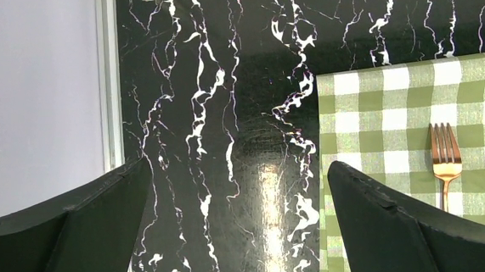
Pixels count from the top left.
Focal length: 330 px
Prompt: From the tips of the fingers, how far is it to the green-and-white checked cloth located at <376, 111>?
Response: 0.264 m away.

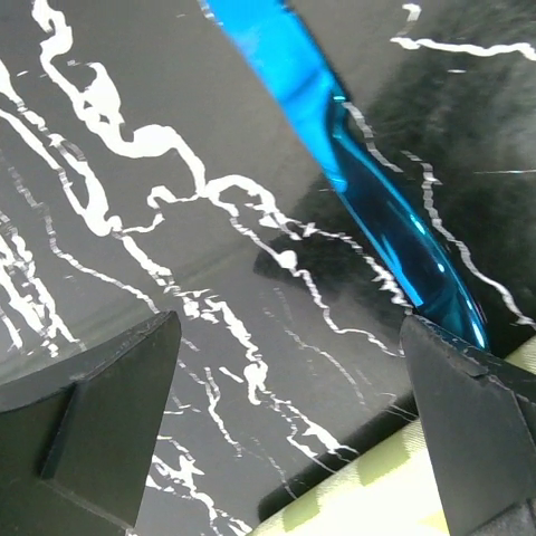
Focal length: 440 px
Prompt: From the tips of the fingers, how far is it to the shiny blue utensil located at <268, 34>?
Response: 0.096 m away.

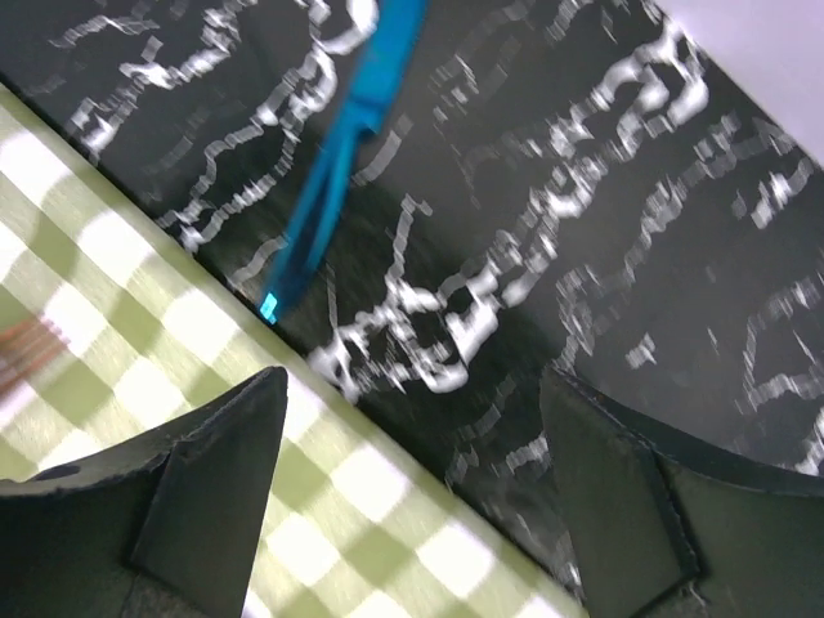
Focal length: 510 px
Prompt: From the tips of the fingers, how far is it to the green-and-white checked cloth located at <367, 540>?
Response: 0.110 m away.

